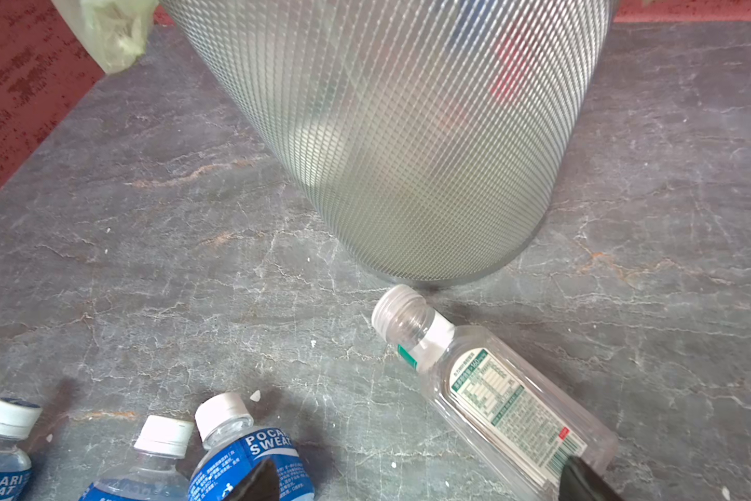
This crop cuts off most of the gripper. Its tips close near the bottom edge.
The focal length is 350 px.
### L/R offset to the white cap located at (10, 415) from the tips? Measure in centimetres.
left: 31.2 centimetres

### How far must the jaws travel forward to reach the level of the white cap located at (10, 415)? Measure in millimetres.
140 millimetres

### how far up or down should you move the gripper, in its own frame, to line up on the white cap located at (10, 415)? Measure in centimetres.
down: 12.3 centimetres

